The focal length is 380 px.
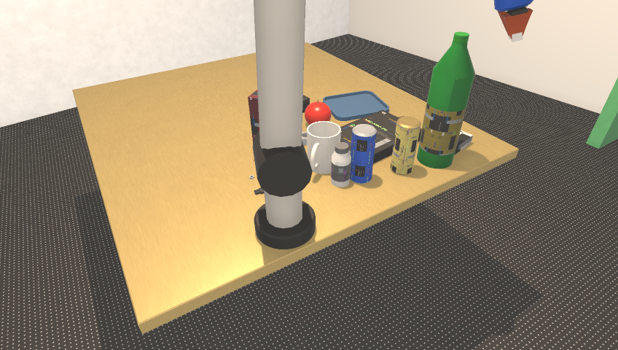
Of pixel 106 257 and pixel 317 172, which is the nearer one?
pixel 317 172

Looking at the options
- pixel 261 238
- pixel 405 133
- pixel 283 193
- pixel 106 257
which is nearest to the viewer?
pixel 283 193

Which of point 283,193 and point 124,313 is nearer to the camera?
point 283,193

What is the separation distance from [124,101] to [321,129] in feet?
2.390

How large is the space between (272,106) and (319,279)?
3.339 feet

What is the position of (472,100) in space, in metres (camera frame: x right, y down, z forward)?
(1.149, -0.519, 2.696)

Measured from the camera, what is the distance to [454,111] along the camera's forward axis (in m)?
0.851

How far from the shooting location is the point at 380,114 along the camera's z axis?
1.113 m

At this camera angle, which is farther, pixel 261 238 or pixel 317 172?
pixel 317 172

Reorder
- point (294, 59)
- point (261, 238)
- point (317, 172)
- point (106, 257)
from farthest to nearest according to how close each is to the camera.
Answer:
point (106, 257) → point (317, 172) → point (261, 238) → point (294, 59)

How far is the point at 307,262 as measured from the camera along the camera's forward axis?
5.022 ft

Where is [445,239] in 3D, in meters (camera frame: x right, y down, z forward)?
(0.578, 0.273, 1.625)

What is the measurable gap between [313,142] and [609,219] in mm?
1587

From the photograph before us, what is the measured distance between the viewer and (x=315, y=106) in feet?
3.525

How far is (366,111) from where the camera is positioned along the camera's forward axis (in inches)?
46.85

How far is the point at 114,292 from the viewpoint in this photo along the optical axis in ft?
4.677

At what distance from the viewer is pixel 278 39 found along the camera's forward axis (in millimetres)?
525

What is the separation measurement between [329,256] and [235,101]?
71.8 cm

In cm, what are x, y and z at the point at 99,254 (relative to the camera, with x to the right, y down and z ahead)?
(-86.0, 32.8, 157.7)

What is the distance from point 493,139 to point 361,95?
1.427 feet

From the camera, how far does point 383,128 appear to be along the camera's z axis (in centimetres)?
104.8

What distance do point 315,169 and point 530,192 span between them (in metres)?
1.444

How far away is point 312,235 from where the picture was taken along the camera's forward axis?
0.755 meters
